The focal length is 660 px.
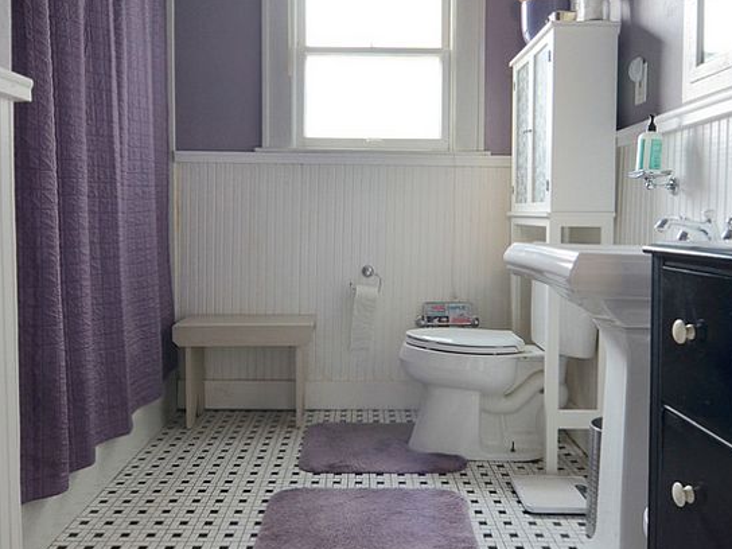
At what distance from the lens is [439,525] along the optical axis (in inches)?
79.6

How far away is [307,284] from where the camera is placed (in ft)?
10.3

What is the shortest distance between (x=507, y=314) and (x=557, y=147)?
3.46 feet

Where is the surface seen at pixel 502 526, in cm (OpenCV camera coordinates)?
(42, 77, 204)

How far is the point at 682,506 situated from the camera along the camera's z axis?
3.02 feet

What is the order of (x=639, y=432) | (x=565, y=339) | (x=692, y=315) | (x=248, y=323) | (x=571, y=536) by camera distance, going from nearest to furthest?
(x=692, y=315) < (x=639, y=432) < (x=571, y=536) < (x=565, y=339) < (x=248, y=323)

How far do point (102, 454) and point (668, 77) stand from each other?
2.24m

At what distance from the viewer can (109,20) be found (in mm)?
2175

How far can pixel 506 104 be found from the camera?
313 cm

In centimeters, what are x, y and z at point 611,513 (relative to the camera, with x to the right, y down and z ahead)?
(60, 59, 164)

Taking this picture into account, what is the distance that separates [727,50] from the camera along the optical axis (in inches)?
64.5

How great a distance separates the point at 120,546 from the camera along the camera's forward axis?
190cm

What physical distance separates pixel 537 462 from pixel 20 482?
177 cm

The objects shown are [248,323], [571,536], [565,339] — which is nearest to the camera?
[571,536]

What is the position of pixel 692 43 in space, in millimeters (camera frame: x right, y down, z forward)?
(913, -646, 1807)

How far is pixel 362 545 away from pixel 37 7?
1703 mm

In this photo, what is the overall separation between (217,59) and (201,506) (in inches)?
78.8

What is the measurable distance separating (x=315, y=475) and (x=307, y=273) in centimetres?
104

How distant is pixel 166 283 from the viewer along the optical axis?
9.71 ft

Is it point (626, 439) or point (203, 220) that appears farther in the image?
point (203, 220)

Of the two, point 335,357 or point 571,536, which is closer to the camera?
point 571,536

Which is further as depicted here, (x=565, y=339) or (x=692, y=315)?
(x=565, y=339)

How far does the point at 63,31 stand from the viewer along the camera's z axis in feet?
6.03
